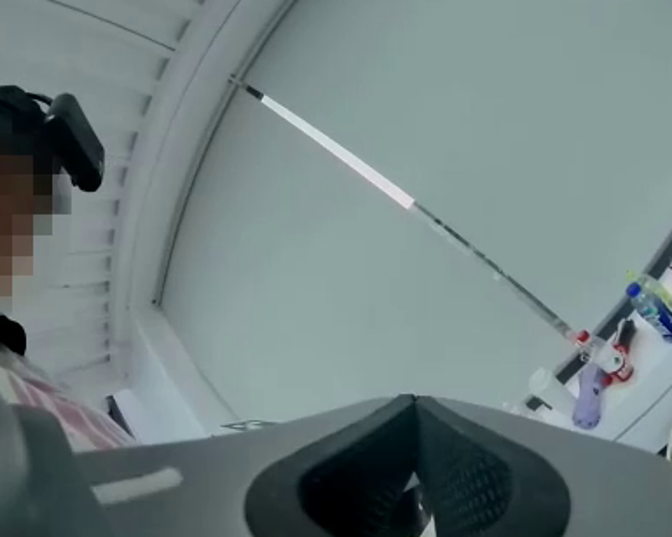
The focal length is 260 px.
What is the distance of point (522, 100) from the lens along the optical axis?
63.4 centimetres

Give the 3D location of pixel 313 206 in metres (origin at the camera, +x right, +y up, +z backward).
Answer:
(-0.101, 0.260, -1.133)

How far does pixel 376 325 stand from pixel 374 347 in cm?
10.0

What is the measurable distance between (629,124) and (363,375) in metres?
1.388

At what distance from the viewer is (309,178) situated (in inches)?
44.60

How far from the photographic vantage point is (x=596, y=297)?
564 millimetres

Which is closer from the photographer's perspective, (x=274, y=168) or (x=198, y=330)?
(x=274, y=168)

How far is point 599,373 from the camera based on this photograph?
49.3cm

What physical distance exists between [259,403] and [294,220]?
3.591ft

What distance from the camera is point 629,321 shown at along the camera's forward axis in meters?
0.486

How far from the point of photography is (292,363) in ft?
4.304

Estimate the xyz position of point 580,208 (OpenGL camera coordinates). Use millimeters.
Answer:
(735, 195, -573)

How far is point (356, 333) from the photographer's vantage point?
1075 millimetres

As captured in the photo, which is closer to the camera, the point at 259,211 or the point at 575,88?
the point at 575,88

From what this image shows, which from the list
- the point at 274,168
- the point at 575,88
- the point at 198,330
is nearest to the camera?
the point at 575,88

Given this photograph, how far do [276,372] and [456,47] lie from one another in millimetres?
1678

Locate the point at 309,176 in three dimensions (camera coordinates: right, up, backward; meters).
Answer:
(-0.122, 0.389, -1.132)

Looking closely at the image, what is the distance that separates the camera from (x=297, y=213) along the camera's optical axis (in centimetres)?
118.4

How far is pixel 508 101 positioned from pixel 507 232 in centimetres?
45.8

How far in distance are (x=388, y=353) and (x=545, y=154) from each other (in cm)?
92.4

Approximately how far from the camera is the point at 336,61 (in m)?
1.022

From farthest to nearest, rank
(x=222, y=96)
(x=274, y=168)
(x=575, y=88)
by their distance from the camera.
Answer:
(x=222, y=96)
(x=274, y=168)
(x=575, y=88)

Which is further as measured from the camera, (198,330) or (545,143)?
(198,330)
